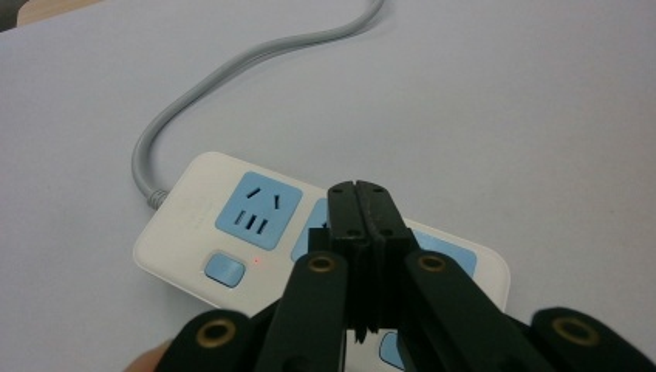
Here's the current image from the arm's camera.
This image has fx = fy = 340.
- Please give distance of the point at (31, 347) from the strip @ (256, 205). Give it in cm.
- 13.9 cm.
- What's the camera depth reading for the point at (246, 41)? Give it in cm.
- 27.2 cm.
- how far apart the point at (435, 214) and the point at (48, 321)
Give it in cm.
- 21.8 cm.
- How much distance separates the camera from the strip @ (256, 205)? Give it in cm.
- 16.8 cm.
